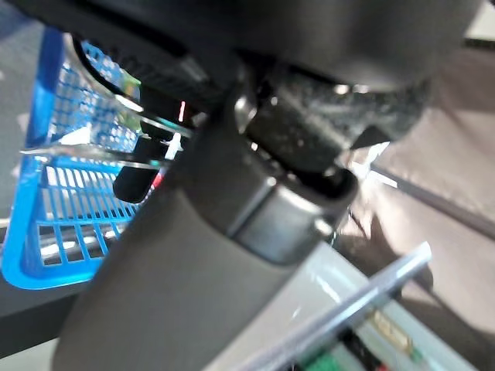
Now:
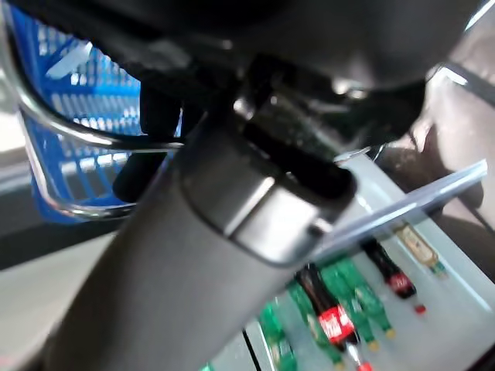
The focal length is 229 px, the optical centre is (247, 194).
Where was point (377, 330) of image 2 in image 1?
out of view
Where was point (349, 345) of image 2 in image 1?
out of view
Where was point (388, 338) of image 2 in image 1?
out of view
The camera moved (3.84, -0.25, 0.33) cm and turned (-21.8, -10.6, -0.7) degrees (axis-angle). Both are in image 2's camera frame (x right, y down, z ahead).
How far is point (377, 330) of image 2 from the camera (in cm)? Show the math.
Same point in image 1: out of view, so can't triangulate
Depth by eye ≈ 55.2 cm
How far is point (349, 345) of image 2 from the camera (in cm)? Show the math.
Same point in image 1: out of view, so can't triangulate
Depth by eye ≈ 39.1 cm
